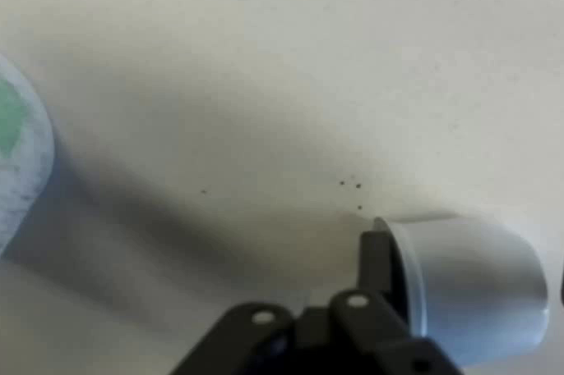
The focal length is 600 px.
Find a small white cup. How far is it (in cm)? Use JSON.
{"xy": [482, 283], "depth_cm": 16.6}
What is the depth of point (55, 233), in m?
0.185
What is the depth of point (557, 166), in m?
0.187
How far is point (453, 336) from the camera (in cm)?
16.4
